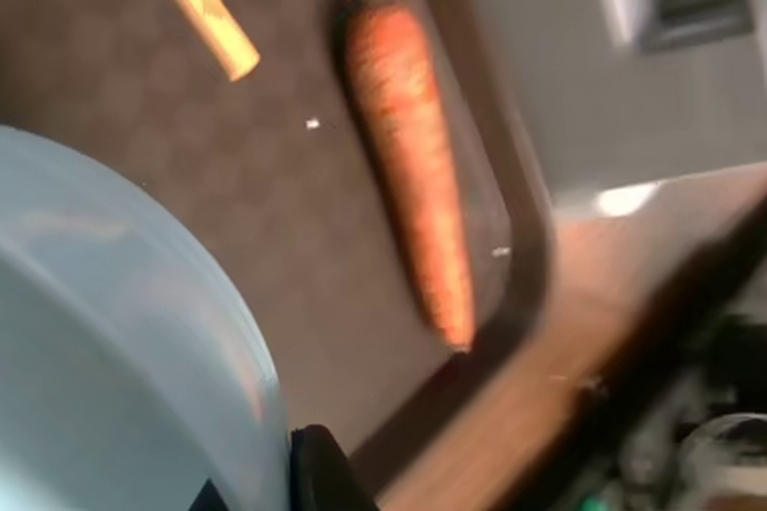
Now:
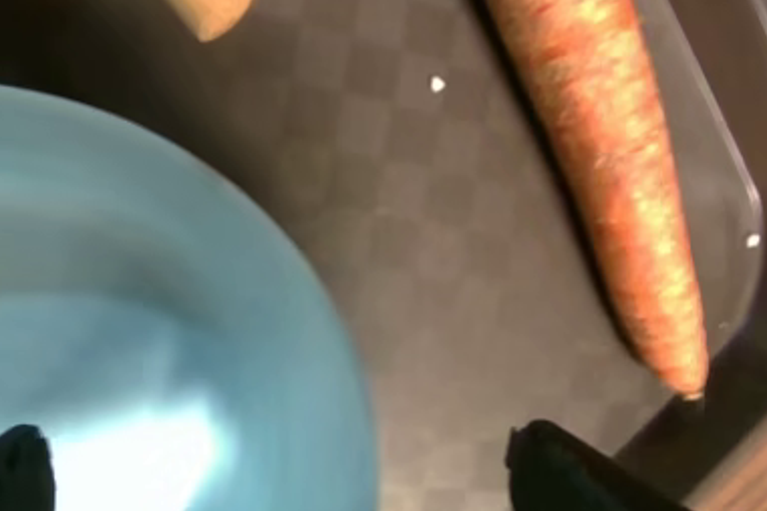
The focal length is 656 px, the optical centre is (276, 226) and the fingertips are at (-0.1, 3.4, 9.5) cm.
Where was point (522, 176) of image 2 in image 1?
[363, 190]
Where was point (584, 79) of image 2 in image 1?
[405, 129]
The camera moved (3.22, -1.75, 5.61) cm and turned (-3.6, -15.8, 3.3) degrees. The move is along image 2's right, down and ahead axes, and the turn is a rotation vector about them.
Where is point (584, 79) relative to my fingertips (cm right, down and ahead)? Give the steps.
Same point in image 1: (405, 129)
Lens distortion: small, but there's too little parallax to triangulate reliably
Depth by eye ~ 13.8 cm
Right of the camera = (x - centre x) * depth / focal length = (584 - 276) * 13.8 / 656 = 6.5 cm
Down from the camera = (y - centre y) * depth / focal length = (79 - 226) * 13.8 / 656 = -3.1 cm
From the fingertips = (right, down, depth) - fingertips = (6.5, -3.1, 13.8) - (-0.1, 3.4, 9.5) = (6.6, -6.5, 4.3) cm
Between the fingers? no
